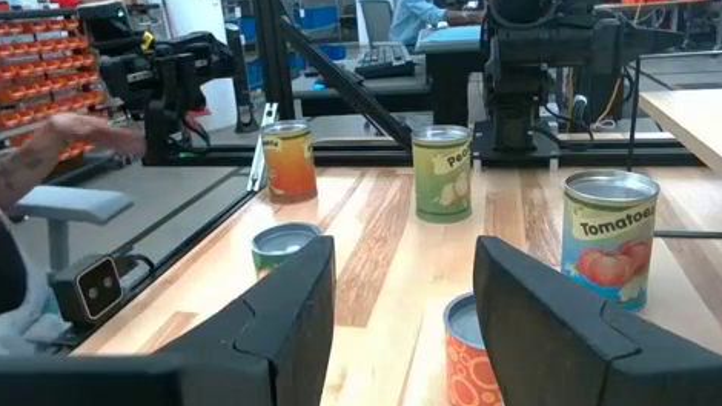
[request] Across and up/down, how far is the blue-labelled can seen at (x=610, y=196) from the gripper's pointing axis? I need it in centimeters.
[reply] It's 17.5 cm to the right and 8.8 cm down.
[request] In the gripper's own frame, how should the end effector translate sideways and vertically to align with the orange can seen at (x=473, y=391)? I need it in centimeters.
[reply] The sideways and vertical offset from the gripper's axis to the orange can seen at (x=473, y=391) is 5.7 cm to the right and 16.9 cm down.
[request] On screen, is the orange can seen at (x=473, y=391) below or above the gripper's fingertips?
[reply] In the photo, the orange can seen at (x=473, y=391) is below the gripper's fingertips.
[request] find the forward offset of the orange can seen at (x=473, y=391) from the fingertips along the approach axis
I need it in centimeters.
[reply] Roughly 13.8 cm.
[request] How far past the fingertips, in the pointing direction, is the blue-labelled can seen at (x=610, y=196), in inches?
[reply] 9.7 in forward.
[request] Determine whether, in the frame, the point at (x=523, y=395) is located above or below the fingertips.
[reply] The point at (x=523, y=395) appears below the fingertips in the frame.
